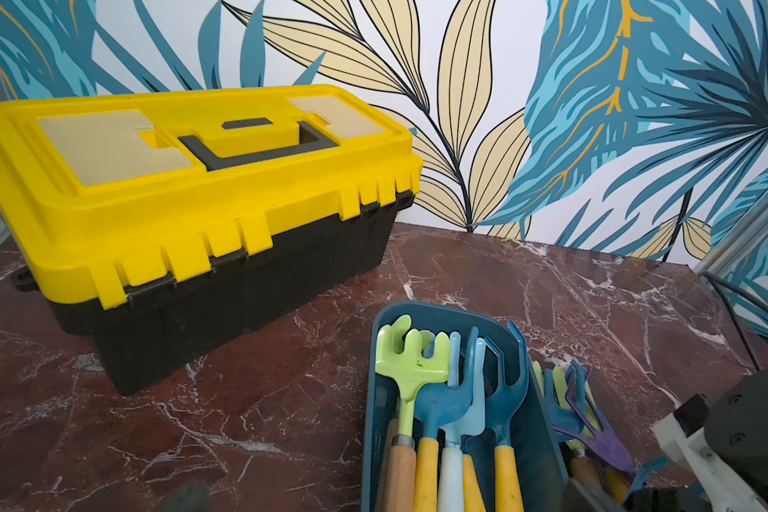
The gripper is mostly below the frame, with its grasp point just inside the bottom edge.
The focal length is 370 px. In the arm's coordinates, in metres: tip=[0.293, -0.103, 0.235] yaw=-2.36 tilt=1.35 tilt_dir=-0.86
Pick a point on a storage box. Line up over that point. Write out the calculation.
Storage box: at (541, 471)
Spot straight below the gripper: below the image
Gap right in the image ≈ 0.188 m
Gap up in the image ≈ 0.107 m
Image right, in the arm's axes = (cos(yaw), sin(yaw)) = (cos(-2.36), sin(-2.36)) = (-0.710, -0.704)
Image up, in the arm's axes = (-sin(yaw), cos(yaw)) = (0.704, -0.710)
Move = gap right * image right + gap up * image up = 0.188 * (-0.710, -0.704) + 0.107 * (0.704, -0.710) = (-0.058, -0.208) m
New position = tip + move = (0.293, -0.103) + (-0.058, -0.208) = (0.235, -0.311) m
Distance to move = sqrt((-0.058)^2 + (-0.208)^2) = 0.216 m
Lined up before moving (within 0.02 m)? 0.216 >= 0.02, so no
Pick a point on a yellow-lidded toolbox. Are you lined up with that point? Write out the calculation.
Yellow-lidded toolbox: at (191, 211)
Spot straight below the gripper: below the image
Gap right in the image ≈ -0.120 m
Gap up in the image ≈ 0.188 m
Image right, in the arm's axes = (cos(yaw), sin(yaw)) = (cos(-2.36), sin(-2.36)) = (-0.710, -0.704)
Image up, in the arm's axes = (-sin(yaw), cos(yaw)) = (0.704, -0.710)
Move = gap right * image right + gap up * image up = -0.120 * (-0.710, -0.704) + 0.188 * (0.704, -0.710) = (0.218, -0.049) m
New position = tip + move = (0.293, -0.103) + (0.218, -0.049) = (0.511, -0.152) m
Distance to move = sqrt(0.218^2 + (-0.049)^2) = 0.223 m
Lined up (within 0.02 m)? 0.223 >= 0.02, so no
